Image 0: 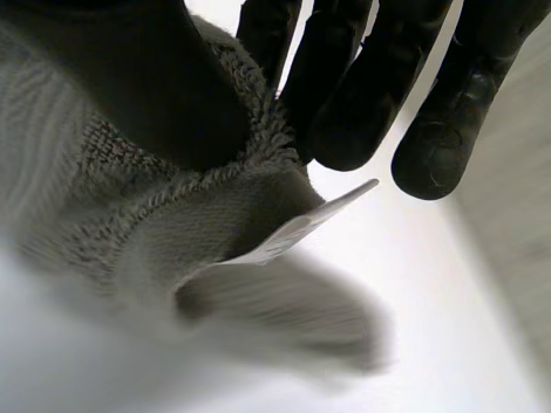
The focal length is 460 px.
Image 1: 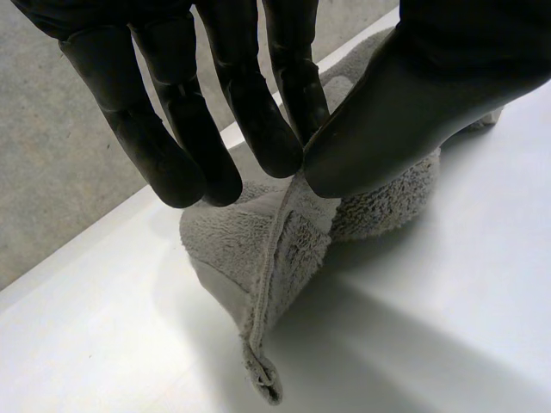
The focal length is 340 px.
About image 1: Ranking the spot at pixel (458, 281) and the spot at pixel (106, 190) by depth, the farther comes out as the spot at pixel (106, 190).
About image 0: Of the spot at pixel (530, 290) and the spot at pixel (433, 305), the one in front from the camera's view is the spot at pixel (433, 305).
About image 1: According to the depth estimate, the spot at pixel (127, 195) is 0.661m from the camera.
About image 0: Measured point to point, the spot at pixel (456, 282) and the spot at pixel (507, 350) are 0.104m apart.
